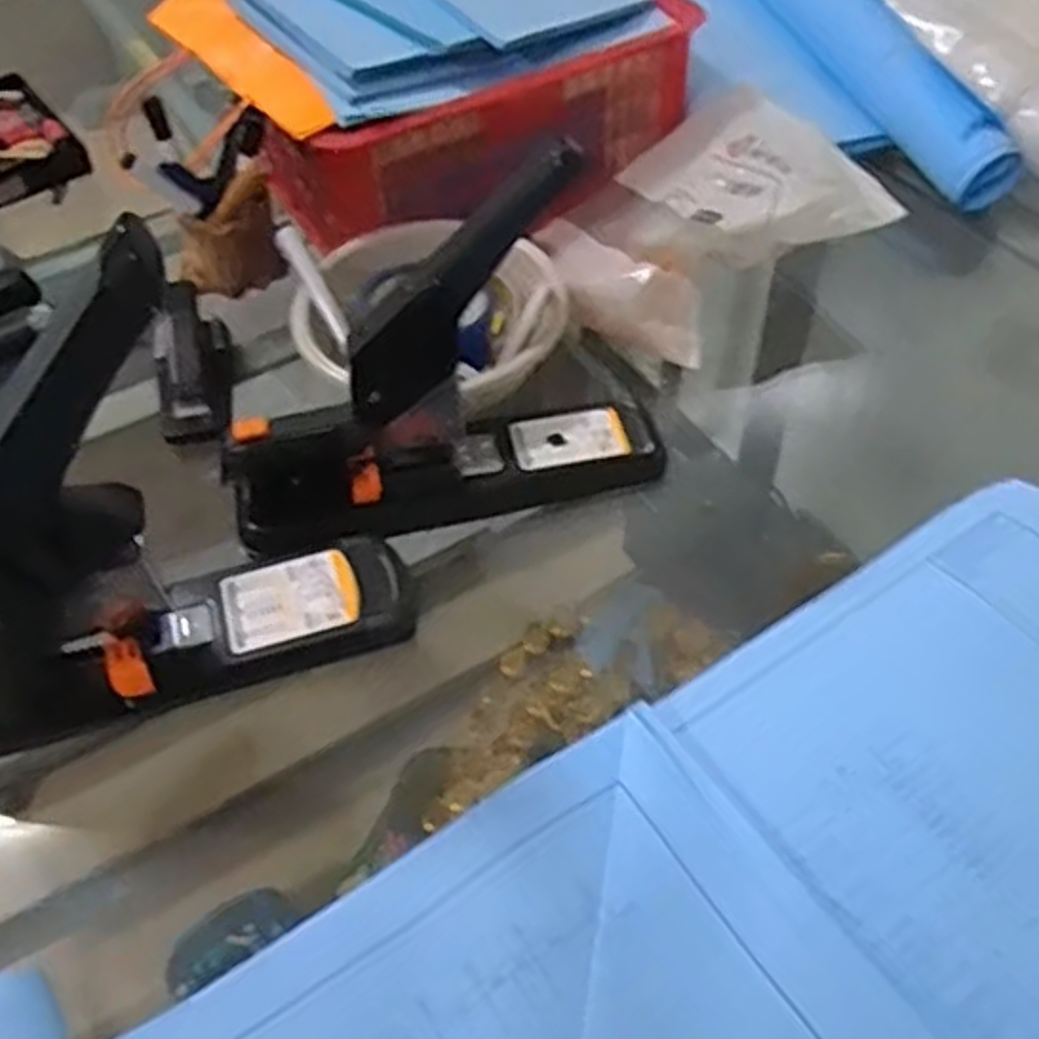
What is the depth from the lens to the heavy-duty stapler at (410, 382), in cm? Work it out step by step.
Edge pixels: (237, 535), (651, 420)
Real size across the line of sight ≈ 26.7 cm
Size in pixels = sqrt((651 - 237)^2 + (535 - 420)^2) = 430 px
Focal length ≈ 1070 px
Distance from the camera = focal length * real size / size in pixels = 1070 * 26.7 / 430 = 66.4 cm
